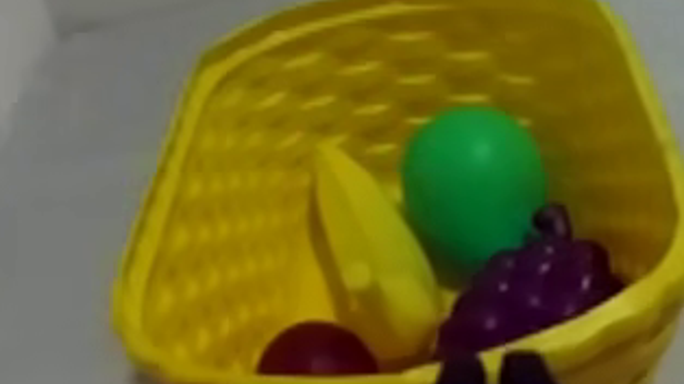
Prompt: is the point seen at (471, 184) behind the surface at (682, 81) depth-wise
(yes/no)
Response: No

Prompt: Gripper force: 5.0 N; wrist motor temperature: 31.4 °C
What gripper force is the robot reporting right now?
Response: 5.0 N

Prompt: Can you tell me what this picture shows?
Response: A yellow woven-look plastic basket on a pale surface holds a green ball-like object, a yellow banana-shaped item, a purple bunch of grapes and a dark red round object.

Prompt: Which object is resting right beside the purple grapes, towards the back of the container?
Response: The round green object

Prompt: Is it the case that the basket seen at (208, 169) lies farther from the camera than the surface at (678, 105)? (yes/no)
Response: No

